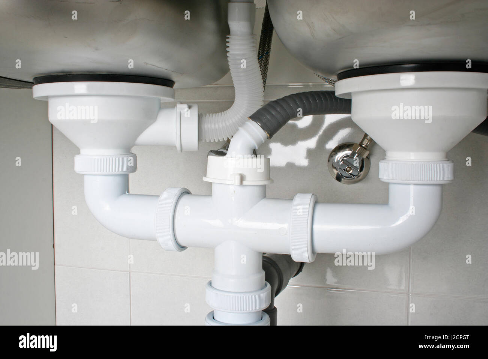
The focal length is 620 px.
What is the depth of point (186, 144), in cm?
55.6
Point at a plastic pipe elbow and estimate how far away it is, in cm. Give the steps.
Pixel: (378, 222)
Edge pixels: (312, 238), (442, 204)
Size in pixels = sqrt((442 - 312)**2 + (238 - 204)**2) = 134 px
True size ~ 10.6 cm
Depth = focal length * true size / size in pixels = 620 * 10.6 / 134 = 49.0 cm
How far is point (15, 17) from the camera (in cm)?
43.0
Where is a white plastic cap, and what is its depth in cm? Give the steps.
Pixel: (417, 171)
Edge pixels: (380, 171), (453, 172)
Size in pixels = sqrt((453 - 380)**2 + (172 - 171)**2) = 73 px
True size ~ 5.7 cm
Depth = focal length * true size / size in pixels = 620 * 5.7 / 73 = 48.4 cm
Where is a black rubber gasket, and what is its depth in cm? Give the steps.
Pixel: (103, 79)
Edge pixels: (33, 77), (174, 82)
Size in pixels = sqrt((174 - 33)**2 + (82 - 77)**2) = 141 px
True size ~ 11.6 cm
Depth = focal length * true size / size in pixels = 620 * 11.6 / 141 = 51.0 cm
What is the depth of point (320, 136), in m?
0.667
